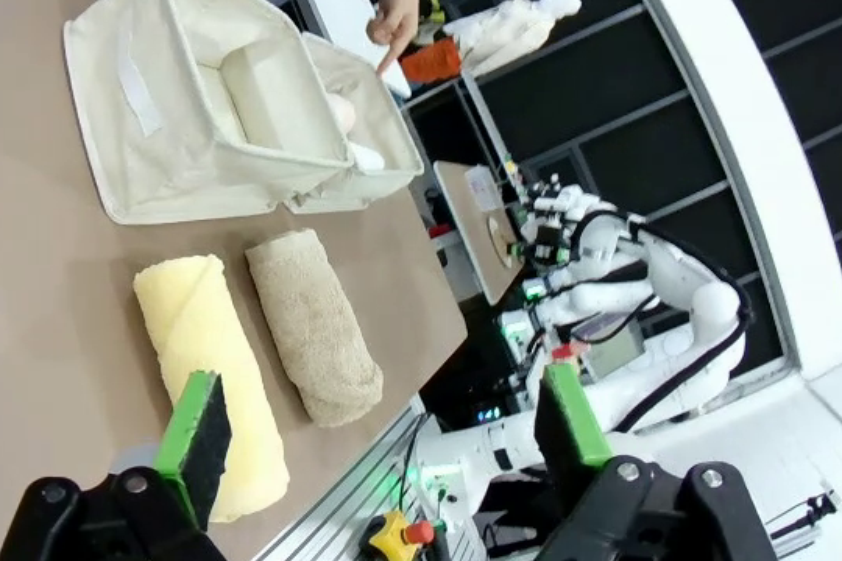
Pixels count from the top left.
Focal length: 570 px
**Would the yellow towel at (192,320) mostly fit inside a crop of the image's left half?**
Yes.

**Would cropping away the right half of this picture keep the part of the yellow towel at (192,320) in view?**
Yes.

